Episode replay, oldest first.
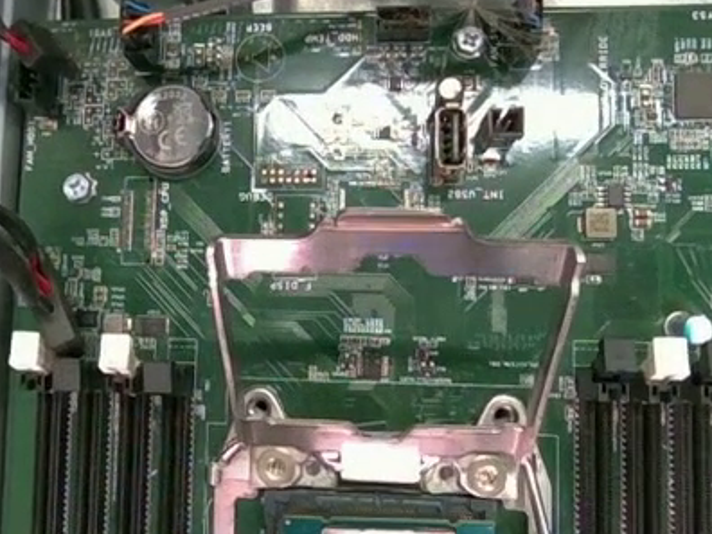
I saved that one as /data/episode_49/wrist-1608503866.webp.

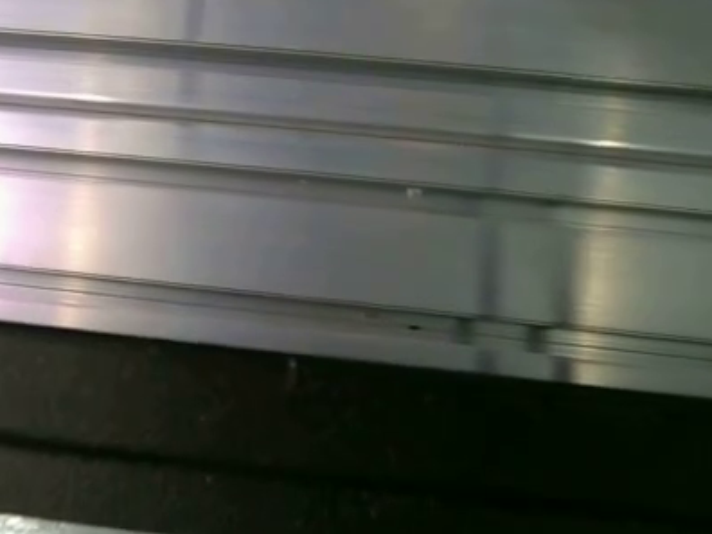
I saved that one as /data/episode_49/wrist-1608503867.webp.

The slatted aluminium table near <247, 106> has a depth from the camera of 21.7 cm.
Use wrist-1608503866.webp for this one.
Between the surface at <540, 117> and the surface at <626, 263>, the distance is 4.0 cm.
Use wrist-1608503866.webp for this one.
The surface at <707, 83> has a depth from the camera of 17.4 cm.
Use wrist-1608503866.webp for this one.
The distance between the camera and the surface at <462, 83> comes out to 16.9 cm.
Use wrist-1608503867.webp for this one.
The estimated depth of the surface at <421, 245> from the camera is 22.0 cm.
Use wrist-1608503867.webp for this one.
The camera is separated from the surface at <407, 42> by 22.1 cm.
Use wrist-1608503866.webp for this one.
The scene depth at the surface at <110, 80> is 16.8 cm.
